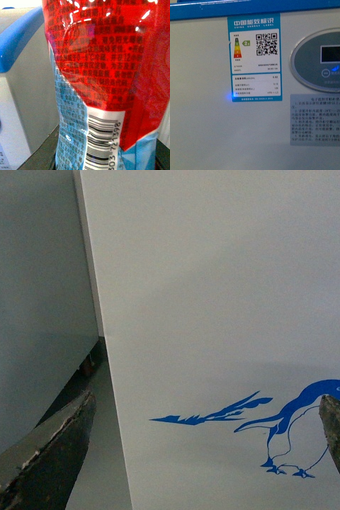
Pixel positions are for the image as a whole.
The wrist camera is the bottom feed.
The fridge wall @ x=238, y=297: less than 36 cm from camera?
yep
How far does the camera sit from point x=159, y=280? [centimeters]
The depth is 20.6 cm.
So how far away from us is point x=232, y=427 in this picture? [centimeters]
The depth is 27.2 cm.
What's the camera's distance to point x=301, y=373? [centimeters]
Close to 22.7 cm.
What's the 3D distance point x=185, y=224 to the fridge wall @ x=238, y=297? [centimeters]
Estimated: 6.2 cm.
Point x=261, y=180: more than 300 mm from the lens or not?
nope
